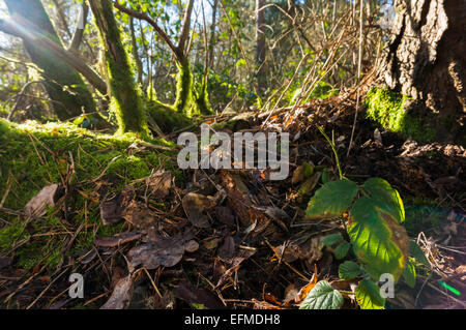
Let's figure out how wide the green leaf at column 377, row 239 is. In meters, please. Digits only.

0.060

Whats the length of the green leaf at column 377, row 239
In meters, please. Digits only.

0.098

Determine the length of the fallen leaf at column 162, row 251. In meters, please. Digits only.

0.101

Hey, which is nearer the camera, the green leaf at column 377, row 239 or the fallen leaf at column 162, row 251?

green leaf

